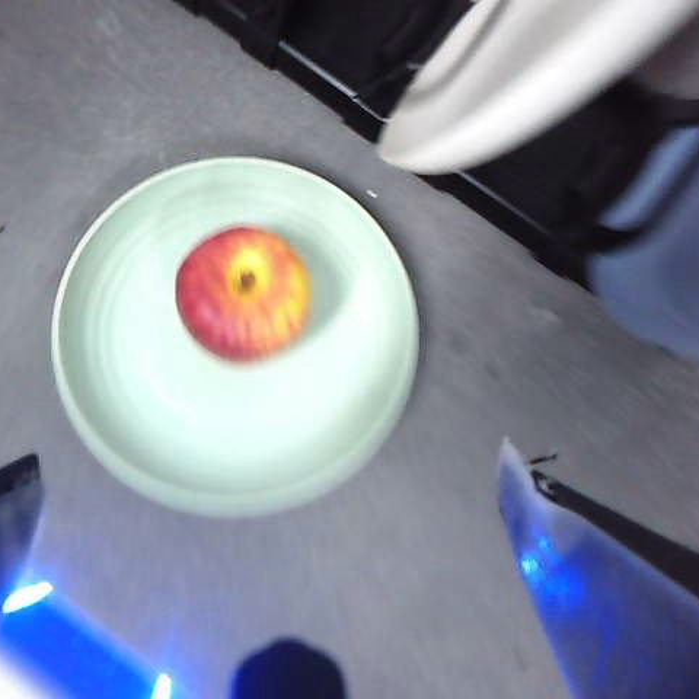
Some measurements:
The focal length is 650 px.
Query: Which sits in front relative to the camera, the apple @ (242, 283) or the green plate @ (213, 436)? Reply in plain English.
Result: The apple.
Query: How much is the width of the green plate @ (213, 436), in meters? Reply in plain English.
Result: Just about 0.20 m.
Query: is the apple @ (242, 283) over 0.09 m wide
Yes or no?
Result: No.
